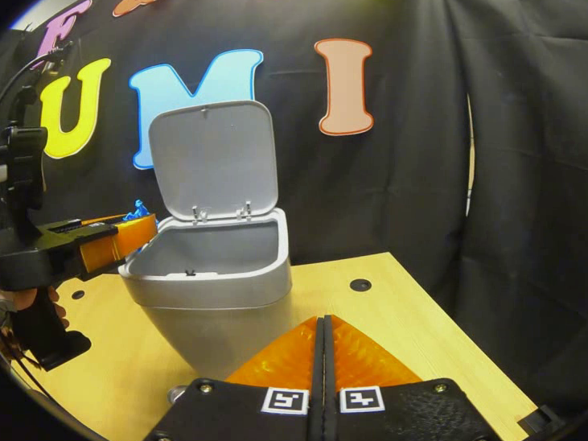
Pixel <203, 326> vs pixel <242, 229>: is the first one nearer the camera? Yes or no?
yes
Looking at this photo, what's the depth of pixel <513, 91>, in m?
0.338 meters
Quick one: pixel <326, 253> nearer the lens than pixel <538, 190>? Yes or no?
no
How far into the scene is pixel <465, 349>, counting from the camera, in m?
0.323 meters
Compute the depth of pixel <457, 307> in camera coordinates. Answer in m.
0.646 meters
